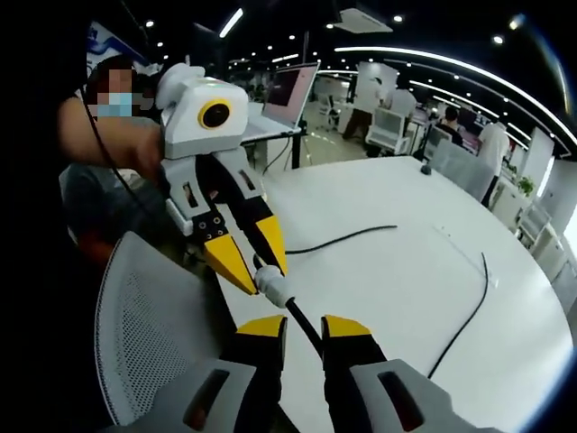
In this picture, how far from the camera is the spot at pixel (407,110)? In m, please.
About 1.938m.
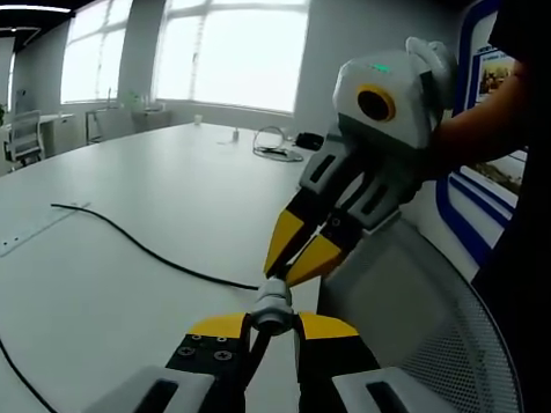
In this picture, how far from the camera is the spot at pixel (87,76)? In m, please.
About 2.724m.
